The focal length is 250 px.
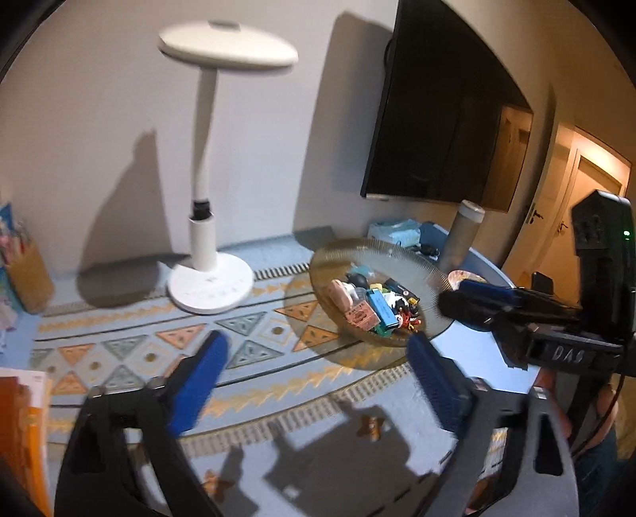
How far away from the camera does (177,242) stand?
1.446ft

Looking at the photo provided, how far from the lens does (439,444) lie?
228 millimetres

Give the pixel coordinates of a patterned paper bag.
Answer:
(24, 271)

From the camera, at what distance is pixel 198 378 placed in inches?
3.10

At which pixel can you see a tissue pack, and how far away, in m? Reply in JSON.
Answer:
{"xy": [397, 233], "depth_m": 0.611}

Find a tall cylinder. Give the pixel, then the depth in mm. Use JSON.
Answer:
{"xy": [461, 235], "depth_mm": 528}

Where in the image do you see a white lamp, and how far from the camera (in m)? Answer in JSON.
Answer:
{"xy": [207, 222], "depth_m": 0.371}

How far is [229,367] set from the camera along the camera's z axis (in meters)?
0.295

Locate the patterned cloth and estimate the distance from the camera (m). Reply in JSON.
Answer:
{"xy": [247, 341], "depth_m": 0.336}

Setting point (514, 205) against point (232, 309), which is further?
point (514, 205)

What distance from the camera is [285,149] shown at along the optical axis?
44.0 cm

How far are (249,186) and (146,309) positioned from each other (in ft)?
0.981

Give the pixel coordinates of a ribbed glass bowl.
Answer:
[397, 259]

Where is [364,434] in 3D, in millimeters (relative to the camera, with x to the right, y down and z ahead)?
(60, 206, 244)

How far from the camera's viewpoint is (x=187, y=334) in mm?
320

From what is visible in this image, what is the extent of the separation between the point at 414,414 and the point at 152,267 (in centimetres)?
52.5

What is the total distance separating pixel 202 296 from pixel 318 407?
0.249 meters

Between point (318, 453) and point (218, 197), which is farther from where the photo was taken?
point (218, 197)

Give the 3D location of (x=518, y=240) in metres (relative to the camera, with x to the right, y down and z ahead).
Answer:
(1.574, -0.196, 1.395)

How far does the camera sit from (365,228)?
26.45 inches

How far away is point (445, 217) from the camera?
0.842m

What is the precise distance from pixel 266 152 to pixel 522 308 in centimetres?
45.7
